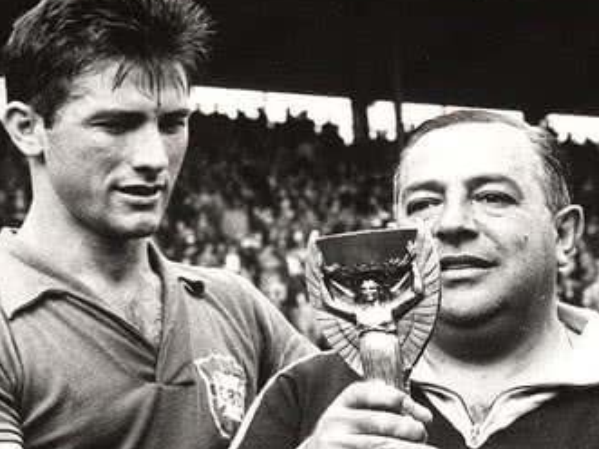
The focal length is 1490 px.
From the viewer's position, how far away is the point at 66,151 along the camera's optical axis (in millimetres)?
2620

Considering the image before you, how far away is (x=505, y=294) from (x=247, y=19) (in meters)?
5.19

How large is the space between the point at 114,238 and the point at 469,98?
528 centimetres

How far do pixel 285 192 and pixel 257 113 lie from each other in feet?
1.70

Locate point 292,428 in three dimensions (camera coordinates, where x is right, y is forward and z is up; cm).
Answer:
(-1, 233, -32)

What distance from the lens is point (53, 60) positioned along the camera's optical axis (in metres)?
2.62

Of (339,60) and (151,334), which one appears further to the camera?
(339,60)

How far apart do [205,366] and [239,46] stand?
16.0ft

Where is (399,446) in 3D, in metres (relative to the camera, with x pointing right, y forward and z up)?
(0.13, 1.98, -0.30)

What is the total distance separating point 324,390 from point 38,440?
484 millimetres

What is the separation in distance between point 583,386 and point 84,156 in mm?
946

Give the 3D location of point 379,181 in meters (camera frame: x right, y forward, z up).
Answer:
(0.43, 8.03, 0.23)

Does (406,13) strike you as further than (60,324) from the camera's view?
Yes

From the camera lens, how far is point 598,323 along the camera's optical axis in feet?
8.15

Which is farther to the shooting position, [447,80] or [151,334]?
[447,80]

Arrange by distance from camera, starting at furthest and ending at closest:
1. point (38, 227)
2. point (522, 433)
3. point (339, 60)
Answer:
point (339, 60) > point (38, 227) > point (522, 433)

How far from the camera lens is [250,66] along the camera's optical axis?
749 centimetres

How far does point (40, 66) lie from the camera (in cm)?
264

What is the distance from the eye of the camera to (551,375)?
2.33 metres

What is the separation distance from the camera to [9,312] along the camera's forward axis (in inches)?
99.0

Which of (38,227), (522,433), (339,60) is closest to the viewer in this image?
(522,433)

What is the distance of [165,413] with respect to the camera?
2.52m

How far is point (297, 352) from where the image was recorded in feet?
9.44
